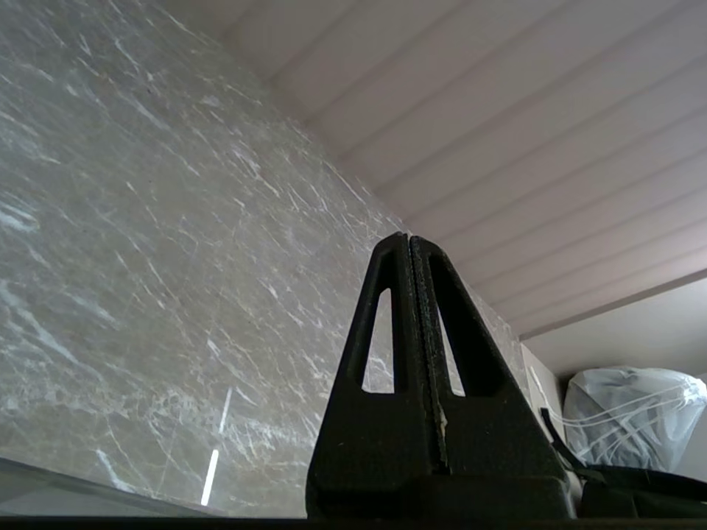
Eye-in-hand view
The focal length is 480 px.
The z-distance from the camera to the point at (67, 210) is 349mm.
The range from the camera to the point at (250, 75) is 619mm.
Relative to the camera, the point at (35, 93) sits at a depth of 367mm.
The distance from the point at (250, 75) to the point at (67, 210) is 347mm.
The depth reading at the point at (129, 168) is 408mm.
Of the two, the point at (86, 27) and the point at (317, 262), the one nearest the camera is the point at (86, 27).
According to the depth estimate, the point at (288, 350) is 469mm from the camera.
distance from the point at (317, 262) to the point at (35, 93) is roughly 311mm
